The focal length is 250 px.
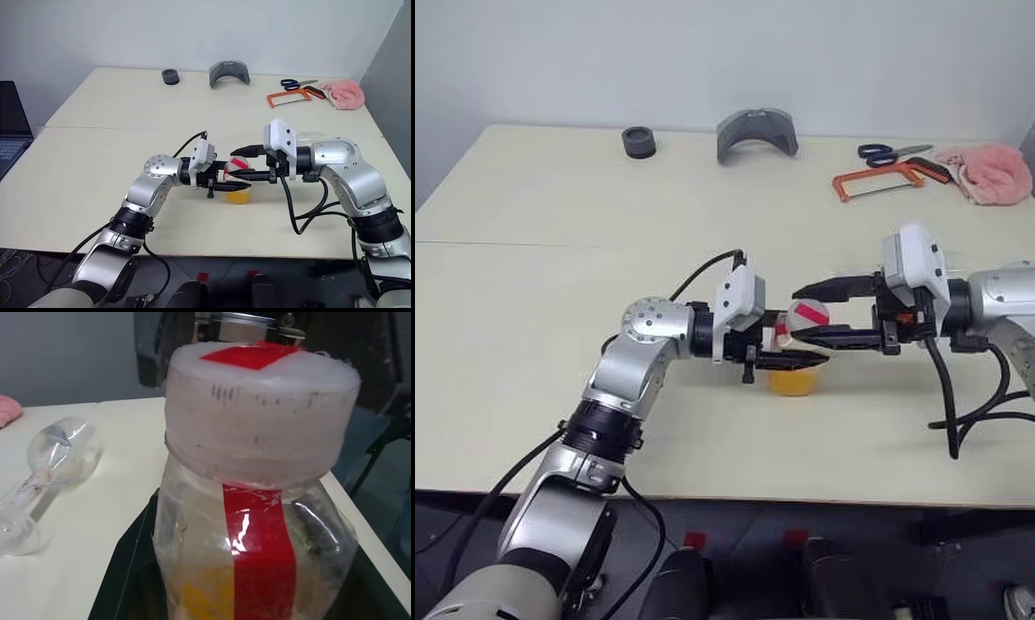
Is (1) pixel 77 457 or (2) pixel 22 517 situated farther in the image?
(1) pixel 77 457

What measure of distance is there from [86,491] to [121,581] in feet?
0.917

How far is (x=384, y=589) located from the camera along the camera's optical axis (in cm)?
6.0

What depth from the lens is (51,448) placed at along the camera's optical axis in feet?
0.939

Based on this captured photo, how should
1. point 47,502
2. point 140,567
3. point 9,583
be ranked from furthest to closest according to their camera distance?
point 47,502, point 9,583, point 140,567

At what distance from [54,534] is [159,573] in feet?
0.779

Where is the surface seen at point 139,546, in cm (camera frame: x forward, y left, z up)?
(6.4, 1.7, -2.0)

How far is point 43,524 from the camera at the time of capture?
262 millimetres

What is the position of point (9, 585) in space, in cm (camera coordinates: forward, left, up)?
(20.6, 16.2, -9.6)

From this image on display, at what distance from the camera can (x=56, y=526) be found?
0.260 m

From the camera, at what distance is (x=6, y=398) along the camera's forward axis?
54.2 centimetres

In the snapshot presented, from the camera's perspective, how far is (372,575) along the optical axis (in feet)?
0.203

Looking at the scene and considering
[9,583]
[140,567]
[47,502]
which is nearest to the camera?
[140,567]

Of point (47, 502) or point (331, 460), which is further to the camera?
point (47, 502)

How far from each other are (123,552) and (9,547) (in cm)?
23.3

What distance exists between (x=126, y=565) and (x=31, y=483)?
0.246 m

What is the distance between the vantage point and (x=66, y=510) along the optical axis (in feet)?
0.916

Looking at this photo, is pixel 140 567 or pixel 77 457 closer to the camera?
pixel 140 567

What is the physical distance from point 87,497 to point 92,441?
0.082 meters

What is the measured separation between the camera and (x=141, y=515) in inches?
2.78

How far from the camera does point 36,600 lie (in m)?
0.195

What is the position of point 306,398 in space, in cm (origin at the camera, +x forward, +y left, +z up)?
(5.8, -2.3, 1.6)

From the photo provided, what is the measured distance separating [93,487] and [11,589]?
134 mm
